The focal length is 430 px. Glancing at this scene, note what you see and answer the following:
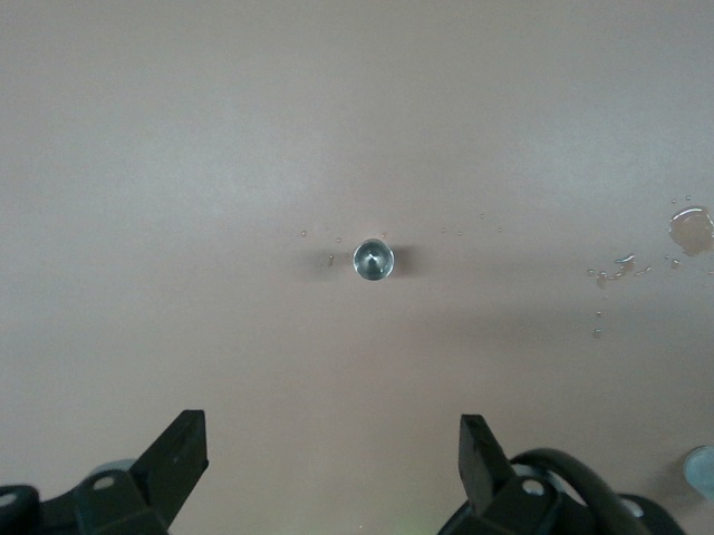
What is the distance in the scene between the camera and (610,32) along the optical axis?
0.583m

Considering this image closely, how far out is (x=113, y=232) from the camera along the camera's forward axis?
635 mm

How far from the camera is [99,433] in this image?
0.680 metres

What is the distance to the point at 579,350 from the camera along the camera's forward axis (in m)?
0.646

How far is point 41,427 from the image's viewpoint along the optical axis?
0.681 m

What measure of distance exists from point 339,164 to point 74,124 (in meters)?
0.386

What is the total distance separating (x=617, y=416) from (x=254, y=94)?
0.721 m

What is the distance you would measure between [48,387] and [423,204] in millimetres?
644

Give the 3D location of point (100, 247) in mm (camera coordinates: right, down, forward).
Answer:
(-386, -36, 639)

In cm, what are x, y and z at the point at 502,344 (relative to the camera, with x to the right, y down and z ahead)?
(21.3, 10.9, 64.7)

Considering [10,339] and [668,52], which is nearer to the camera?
[668,52]

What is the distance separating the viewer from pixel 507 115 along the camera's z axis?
0.601 metres

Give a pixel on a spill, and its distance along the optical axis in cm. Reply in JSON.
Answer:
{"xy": [692, 229], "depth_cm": 61.7}

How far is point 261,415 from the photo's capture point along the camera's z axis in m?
0.670

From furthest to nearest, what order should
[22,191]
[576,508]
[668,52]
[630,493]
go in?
[630,493] > [22,191] > [668,52] > [576,508]

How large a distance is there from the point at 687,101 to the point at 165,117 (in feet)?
2.396

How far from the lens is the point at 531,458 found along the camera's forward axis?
0.645 feet

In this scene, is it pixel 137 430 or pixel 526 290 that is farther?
pixel 137 430

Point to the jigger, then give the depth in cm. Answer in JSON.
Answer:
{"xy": [374, 260], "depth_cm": 51.9}
